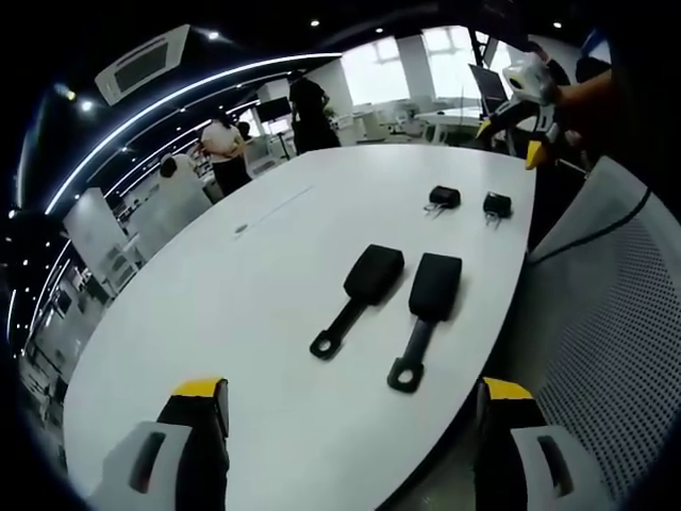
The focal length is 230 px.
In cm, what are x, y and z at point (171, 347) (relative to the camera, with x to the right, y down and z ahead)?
(-31.0, 13.3, 28.4)

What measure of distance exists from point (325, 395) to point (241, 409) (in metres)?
0.102

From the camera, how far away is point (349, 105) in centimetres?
354.8

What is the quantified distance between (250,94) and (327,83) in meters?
1.951

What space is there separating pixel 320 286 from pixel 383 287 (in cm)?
9.3

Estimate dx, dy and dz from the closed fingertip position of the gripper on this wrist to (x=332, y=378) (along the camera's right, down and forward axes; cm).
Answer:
(-2.1, 4.8, 9.0)

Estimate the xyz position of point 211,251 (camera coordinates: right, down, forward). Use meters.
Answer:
(-0.355, -0.049, 0.495)

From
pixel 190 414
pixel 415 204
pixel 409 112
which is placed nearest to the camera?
pixel 190 414

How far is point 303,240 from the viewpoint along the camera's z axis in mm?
403

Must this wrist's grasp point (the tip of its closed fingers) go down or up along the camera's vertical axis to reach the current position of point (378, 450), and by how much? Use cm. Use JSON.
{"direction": "down", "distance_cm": 9.2}

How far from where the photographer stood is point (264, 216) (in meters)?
0.549

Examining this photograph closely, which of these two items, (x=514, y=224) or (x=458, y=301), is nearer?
(x=458, y=301)

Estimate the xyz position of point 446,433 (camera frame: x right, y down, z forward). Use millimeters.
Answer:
(80, 136, 140)

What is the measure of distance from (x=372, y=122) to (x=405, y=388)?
13.586 ft

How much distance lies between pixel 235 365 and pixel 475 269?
32.6 centimetres

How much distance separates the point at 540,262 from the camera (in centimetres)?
22.4

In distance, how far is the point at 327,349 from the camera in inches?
8.87

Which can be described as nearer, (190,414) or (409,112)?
(190,414)

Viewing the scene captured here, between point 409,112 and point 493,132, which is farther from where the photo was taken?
point 409,112

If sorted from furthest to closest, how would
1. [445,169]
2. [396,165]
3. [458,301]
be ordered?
[396,165]
[445,169]
[458,301]

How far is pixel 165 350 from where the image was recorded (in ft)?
0.921

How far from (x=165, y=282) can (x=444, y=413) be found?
668mm

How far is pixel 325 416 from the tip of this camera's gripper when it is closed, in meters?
0.102

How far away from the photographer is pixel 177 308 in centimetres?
36.2

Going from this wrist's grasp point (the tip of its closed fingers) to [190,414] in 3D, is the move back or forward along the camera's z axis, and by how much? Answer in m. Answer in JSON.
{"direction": "back", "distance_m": 0.061}

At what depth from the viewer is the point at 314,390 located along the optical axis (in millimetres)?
200

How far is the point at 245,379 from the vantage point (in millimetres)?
222
